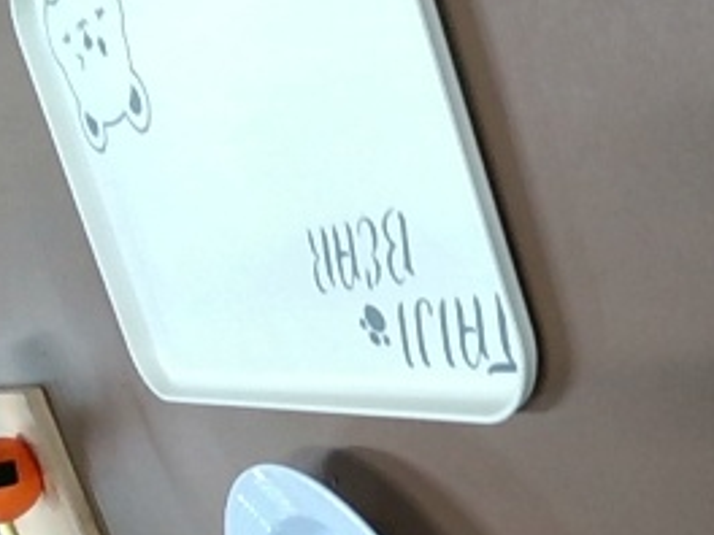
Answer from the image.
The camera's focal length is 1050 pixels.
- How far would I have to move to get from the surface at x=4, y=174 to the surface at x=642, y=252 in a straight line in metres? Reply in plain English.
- That's roughly 0.621 meters.
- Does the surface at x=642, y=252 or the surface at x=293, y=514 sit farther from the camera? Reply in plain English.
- I'd go with the surface at x=293, y=514.
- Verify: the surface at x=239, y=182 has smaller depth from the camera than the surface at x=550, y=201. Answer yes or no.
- No
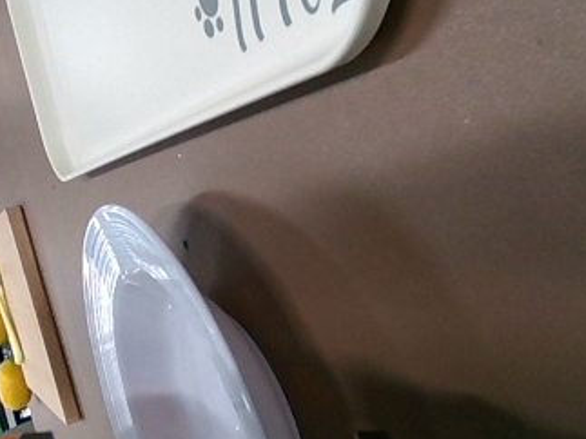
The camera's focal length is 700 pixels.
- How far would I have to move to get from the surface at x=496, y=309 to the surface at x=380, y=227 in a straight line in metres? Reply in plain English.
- That's roughly 0.041 meters.
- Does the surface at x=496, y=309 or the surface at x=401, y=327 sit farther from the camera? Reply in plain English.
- I'd go with the surface at x=401, y=327.
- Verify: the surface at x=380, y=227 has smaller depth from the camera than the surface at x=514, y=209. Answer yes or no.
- No
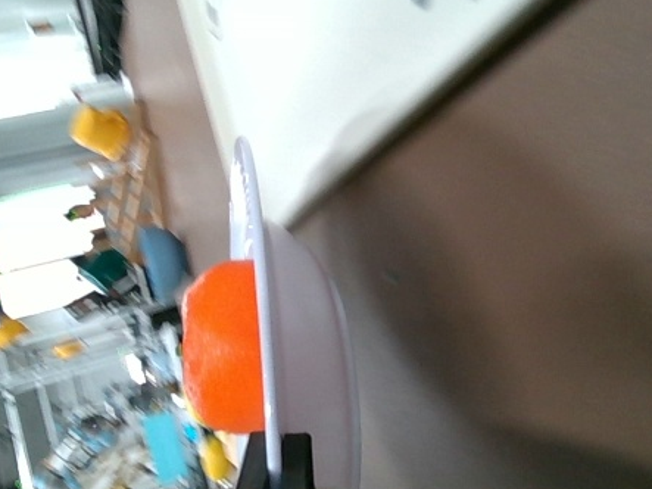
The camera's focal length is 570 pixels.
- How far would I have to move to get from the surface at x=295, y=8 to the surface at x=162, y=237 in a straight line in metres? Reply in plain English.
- That's roughly 0.731 meters.
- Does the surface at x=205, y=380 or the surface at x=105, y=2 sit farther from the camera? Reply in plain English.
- I'd go with the surface at x=105, y=2.
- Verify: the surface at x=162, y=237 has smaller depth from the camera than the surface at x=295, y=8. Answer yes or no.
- No
